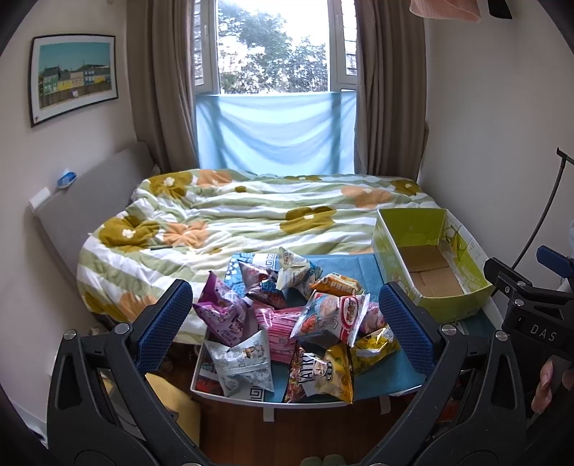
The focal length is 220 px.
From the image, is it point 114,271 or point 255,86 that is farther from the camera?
point 255,86

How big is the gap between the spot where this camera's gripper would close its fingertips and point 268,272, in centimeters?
36.0

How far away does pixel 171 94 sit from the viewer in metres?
1.23

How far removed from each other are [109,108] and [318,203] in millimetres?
1595

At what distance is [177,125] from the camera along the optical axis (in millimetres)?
1383

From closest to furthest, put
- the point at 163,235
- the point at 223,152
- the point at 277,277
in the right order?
the point at 277,277
the point at 163,235
the point at 223,152

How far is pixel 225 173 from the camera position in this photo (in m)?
1.50

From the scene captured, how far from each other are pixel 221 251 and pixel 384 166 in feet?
4.65

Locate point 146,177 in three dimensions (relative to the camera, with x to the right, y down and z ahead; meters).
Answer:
(-1.061, -0.332, 1.435)

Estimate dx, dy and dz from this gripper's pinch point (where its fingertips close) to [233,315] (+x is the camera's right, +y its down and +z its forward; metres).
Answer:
(-0.092, 0.136, 0.235)

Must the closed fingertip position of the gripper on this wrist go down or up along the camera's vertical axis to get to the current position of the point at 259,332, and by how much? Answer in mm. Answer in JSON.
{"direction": "down", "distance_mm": 162}

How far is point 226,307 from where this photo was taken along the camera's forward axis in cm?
36.7

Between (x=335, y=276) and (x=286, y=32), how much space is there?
173.5 centimetres

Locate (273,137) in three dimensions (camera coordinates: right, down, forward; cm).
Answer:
(-8.6, -66.8, 167.5)

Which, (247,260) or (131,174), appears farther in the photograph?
(131,174)

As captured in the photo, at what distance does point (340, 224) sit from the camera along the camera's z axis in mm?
1034

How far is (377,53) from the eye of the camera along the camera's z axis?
108.2 centimetres

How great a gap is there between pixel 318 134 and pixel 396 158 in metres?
0.68

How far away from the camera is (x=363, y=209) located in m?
1.15

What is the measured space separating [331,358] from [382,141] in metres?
1.63

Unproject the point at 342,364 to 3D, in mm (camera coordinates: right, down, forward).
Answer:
(94, 232, 292)

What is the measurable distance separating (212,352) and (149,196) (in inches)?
43.10

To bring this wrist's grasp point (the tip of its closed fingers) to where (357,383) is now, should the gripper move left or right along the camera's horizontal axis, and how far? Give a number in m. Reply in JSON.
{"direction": "right", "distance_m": 0.130}

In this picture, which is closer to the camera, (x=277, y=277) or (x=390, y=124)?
(x=277, y=277)

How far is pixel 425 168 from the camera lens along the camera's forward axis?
4.869 feet

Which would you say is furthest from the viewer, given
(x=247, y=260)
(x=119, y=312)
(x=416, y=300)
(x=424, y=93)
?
(x=424, y=93)

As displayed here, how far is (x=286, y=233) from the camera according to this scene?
1.02 meters
